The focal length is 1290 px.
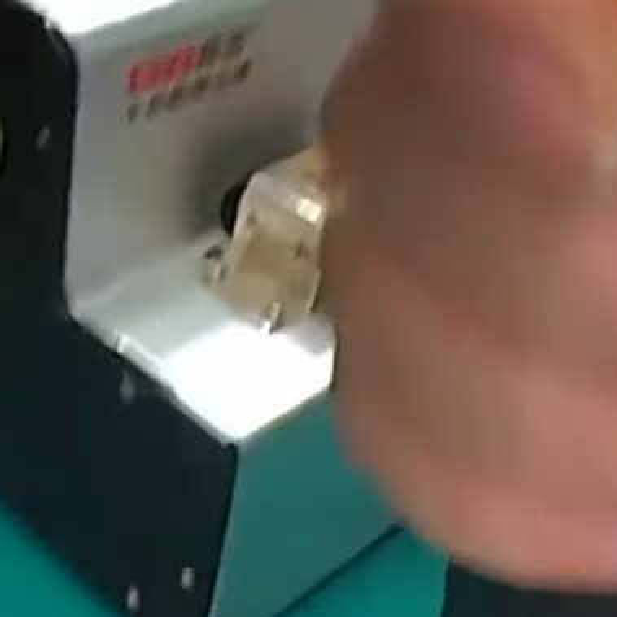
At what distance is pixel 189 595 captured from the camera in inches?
11.32

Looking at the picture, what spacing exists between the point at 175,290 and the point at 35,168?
4.3cm

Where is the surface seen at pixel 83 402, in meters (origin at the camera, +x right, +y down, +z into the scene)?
(-0.050, 0.021, 0.286)

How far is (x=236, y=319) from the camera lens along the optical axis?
28.9 centimetres

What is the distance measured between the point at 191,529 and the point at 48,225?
7.3cm

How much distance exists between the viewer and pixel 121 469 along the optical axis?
289mm

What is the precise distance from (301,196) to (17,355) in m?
0.076

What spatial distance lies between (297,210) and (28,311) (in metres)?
0.064

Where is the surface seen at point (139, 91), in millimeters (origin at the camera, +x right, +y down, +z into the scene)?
(-35, -45, 266)

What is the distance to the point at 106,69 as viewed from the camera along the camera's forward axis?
25.8 centimetres

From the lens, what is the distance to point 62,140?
26.0 cm

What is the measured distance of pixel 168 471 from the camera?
0.274 metres

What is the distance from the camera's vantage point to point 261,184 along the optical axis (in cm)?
29.6

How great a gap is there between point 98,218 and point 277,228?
0.042 m

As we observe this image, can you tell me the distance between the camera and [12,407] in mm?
309

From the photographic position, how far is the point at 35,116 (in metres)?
0.261

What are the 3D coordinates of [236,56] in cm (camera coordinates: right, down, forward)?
(-1.6, -5.5, 28.3)
